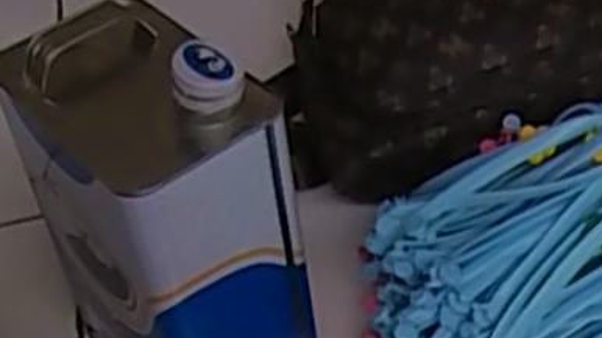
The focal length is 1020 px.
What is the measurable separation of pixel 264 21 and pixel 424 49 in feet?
1.224

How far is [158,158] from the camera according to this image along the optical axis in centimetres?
54.5

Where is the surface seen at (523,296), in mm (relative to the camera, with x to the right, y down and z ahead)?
(125, 72, 572)

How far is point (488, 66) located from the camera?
2.341 feet

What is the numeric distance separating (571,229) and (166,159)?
0.229 meters

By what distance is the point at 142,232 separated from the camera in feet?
1.715

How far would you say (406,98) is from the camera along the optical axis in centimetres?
71.6

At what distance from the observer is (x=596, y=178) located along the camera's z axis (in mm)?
572

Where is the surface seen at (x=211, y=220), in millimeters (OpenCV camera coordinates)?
(-47, 27, 542)

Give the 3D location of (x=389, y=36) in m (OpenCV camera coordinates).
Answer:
(0.064, -0.096, 0.740)

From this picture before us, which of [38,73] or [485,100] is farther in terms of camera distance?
[485,100]

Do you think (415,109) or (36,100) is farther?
(415,109)

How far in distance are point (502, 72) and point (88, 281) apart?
31.4 cm

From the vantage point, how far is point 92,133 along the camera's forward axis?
21.88 inches

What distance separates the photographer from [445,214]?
603mm

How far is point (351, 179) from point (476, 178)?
16.8 cm

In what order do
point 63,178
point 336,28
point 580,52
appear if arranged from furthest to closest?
point 336,28 > point 580,52 > point 63,178

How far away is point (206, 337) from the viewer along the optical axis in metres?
0.585

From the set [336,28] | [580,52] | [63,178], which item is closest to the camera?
[63,178]

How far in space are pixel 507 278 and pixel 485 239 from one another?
2.6 centimetres

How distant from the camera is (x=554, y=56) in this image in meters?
0.711

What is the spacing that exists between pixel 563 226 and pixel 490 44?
0.187m

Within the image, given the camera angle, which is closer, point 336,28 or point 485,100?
point 485,100
